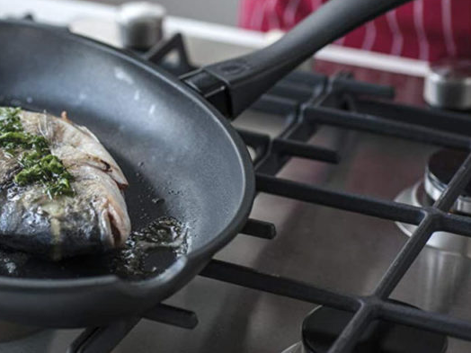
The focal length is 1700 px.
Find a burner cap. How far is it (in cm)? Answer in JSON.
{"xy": [372, 337], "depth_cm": 89.7}
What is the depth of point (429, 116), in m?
1.13
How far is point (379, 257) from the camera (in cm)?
99.9
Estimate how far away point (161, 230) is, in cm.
96.7
